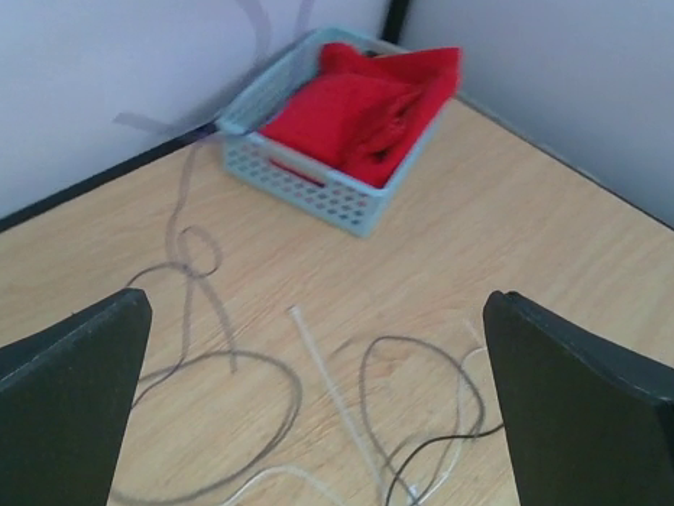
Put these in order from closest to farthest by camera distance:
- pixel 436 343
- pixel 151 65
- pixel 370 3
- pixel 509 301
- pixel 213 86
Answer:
pixel 509 301 < pixel 436 343 < pixel 151 65 < pixel 213 86 < pixel 370 3

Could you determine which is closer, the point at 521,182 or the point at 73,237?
the point at 73,237

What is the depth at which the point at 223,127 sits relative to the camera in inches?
24.12

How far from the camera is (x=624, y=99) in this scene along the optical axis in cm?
78.3

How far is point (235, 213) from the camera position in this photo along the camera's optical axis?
0.637 meters

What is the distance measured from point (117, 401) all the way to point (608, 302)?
63.5 centimetres

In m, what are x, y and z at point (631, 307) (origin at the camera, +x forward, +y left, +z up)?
(0.653, -0.333, -0.061)

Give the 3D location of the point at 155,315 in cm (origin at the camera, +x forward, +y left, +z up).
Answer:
(53.2, 17.3, -6.0)

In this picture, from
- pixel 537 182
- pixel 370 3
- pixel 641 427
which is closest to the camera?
pixel 641 427

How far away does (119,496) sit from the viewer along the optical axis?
424mm

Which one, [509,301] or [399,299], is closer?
[509,301]

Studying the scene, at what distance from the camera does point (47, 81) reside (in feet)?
1.761

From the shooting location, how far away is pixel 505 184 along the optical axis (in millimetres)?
760

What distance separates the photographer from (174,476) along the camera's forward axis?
17.36 inches

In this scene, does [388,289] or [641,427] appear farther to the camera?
[388,289]

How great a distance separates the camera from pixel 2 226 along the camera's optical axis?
585 millimetres

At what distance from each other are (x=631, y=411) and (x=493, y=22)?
87.0 cm

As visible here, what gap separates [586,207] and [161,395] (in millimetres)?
583

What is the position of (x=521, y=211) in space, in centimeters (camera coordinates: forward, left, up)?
(72.7, -23.4, 5.3)

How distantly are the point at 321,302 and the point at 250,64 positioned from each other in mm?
364

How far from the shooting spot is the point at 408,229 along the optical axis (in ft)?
2.202

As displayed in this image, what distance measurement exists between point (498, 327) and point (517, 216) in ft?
2.020

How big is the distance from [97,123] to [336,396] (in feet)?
1.300
